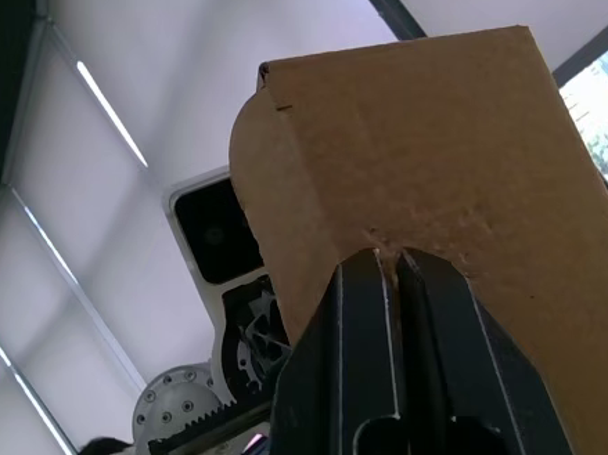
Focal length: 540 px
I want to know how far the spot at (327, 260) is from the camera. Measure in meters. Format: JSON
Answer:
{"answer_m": 0.11}
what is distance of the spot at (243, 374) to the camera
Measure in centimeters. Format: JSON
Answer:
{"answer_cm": 23}
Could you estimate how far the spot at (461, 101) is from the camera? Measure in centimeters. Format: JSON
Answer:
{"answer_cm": 12}
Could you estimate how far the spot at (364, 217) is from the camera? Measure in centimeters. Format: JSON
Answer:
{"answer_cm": 11}
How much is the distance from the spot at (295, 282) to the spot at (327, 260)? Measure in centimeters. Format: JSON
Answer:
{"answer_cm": 2}
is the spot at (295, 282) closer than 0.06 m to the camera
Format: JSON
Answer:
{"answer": false}
